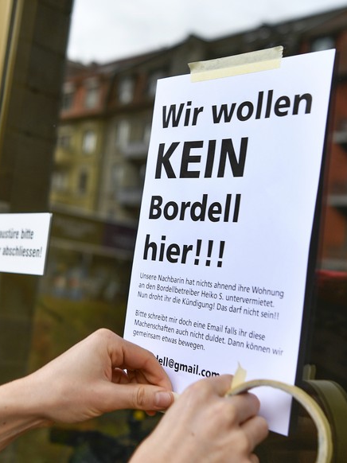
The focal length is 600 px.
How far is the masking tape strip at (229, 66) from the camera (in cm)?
66.4
